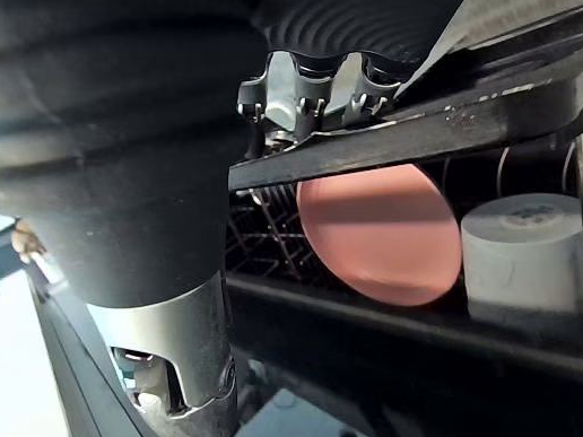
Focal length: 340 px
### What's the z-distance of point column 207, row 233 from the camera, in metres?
about 0.068 m

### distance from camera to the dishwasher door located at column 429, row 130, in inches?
about 3.7 in

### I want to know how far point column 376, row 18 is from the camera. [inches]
about 2.7 in

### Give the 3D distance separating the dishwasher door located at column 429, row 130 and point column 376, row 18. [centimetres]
about 3.5 cm

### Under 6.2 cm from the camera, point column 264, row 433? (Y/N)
N

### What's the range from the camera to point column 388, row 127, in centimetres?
about 10.1 cm

